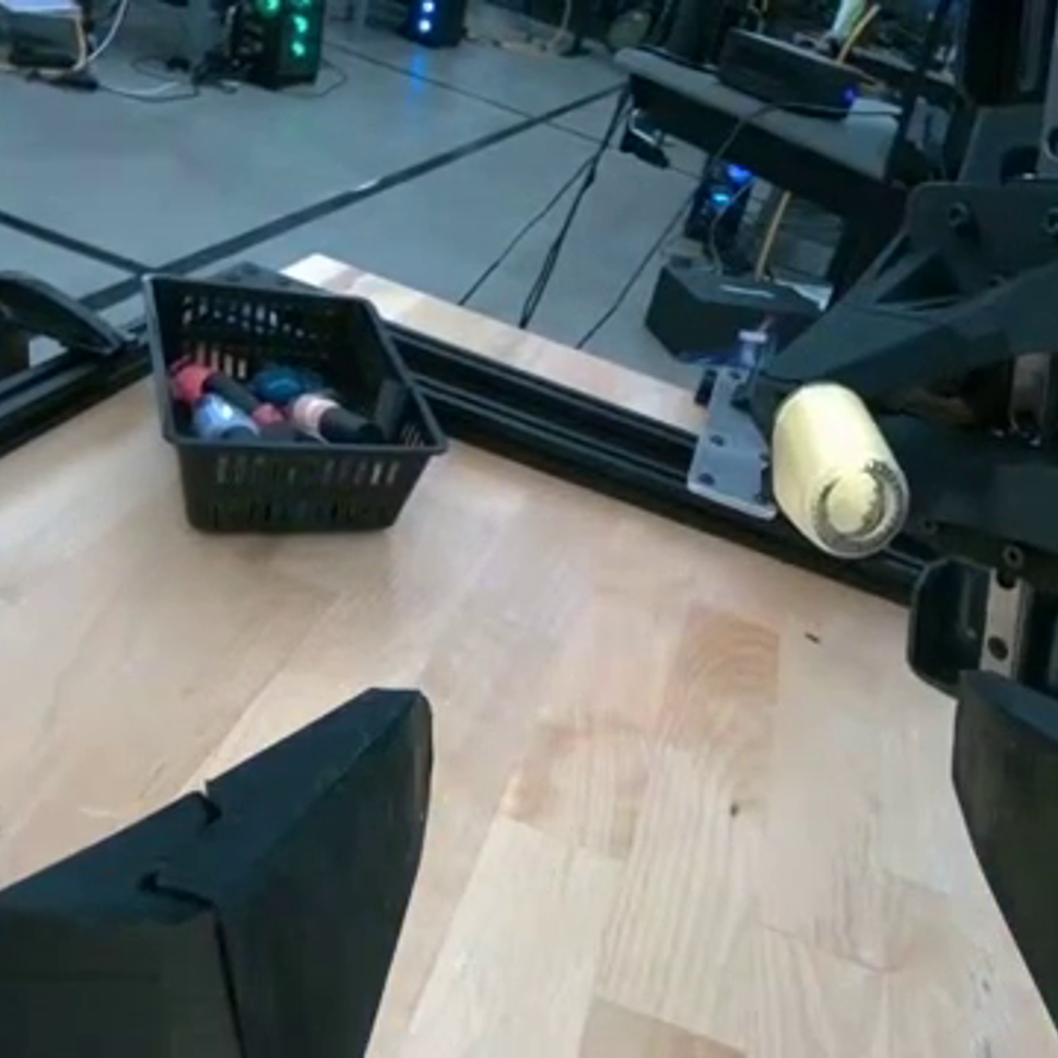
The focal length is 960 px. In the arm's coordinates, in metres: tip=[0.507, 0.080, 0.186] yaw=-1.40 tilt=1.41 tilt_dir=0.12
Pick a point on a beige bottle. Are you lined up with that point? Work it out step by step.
Beige bottle: pixel (839, 471)
Spot straight below the gripper: below the image
Offset right in the image ≈ 0.028 m
Offset up in the image ≈ 0.056 m
Image right, in the arm's axes = (cos(yaw), sin(yaw)) = (cos(-1.40), sin(-1.40)) = (0.170, -0.985)
Image up, in the arm's axes = (-sin(yaw), cos(yaw)) = (0.985, 0.170)
Move = offset right · image right + offset up · image up = 0.028 · (0.170, -0.985) + 0.056 · (0.985, 0.170) = (0.060, -0.018) m
New position = tip + move = (0.507, 0.080) + (0.060, -0.018) = (0.567, 0.062) m
Distance to move = √(0.060² + (-0.018)²) = 0.063 m
Lined up (within 0.02 m)? 0.063 ≥ 0.02, so no
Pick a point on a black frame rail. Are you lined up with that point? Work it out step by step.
Black frame rail: pixel (536, 430)
Spot straight below the gripper: below the image
Offset right in the image ≈ -0.008 m
Offset up in the image ≈ 0.397 m
Image right, in the arm's axes = (cos(yaw), sin(yaw)) = (cos(-1.40), sin(-1.40)) = (0.170, -0.985)
Image up, in the arm's axes = (-sin(yaw), cos(yaw)) = (0.985, 0.170)
Move = offset right · image right + offset up · image up = -0.008 · (0.170, -0.985) + 0.397 · (0.985, 0.170) = (0.390, 0.075) m
New position = tip + move = (0.507, 0.080) + (0.390, 0.075) = (0.897, 0.155) m
Distance to move = √(0.390² + 0.075²) = 0.397 m
Lined up (within 0.02 m)? 0.397 ≥ 0.02, so no
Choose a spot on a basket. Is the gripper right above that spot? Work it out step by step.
Basket: pixel (292, 442)
Spot straight below the gripper: below the image
Offset right in the image ≈ -0.113 m
Offset up in the image ≈ 0.296 m
Image right, in the arm's axes = (cos(yaw), sin(yaw)) = (cos(-1.40), sin(-1.40)) = (0.170, -0.985)
Image up, in the arm's axes = (-sin(yaw), cos(yaw)) = (0.985, 0.170)
Move = offset right · image right + offset up · image up = -0.113 · (0.170, -0.985) + 0.296 · (0.985, 0.170) = (0.272, 0.162) m
New position = tip + move = (0.507, 0.080) + (0.272, 0.162) = (0.779, 0.242) m
Distance to move = √(0.272² + 0.162²) = 0.317 m
Lined up (within 0.02 m)? 0.317 ≥ 0.02, so no
